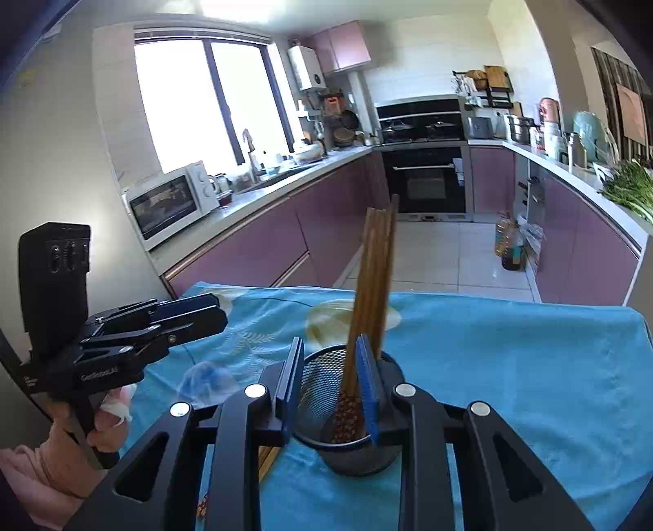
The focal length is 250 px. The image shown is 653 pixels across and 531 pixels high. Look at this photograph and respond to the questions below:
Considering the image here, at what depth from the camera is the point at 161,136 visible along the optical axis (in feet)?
3.44

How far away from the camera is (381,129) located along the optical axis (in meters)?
2.19

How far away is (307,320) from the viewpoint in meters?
0.36

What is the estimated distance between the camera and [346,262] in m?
1.76

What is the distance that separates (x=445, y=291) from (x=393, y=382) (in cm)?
150.5

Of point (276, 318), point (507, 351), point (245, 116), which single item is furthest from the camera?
point (245, 116)

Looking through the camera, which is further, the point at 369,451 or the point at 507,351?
the point at 507,351

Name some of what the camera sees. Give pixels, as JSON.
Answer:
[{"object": "black mesh cup", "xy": [317, 402]}]

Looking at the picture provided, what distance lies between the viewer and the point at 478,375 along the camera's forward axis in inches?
8.52

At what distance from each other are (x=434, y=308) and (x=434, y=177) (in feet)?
6.86

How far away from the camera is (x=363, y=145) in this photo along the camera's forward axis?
89.58 inches

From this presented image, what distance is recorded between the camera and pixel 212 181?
4.121ft

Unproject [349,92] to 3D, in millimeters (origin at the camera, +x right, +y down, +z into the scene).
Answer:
(238, -2116, 2189)

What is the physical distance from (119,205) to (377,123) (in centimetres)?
264.8

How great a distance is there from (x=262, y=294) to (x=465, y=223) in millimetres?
2207

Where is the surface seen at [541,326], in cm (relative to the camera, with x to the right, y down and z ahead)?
(26.3, 5.4, 22.1)

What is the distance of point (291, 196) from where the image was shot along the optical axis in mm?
1155

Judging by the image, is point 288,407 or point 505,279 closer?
point 288,407
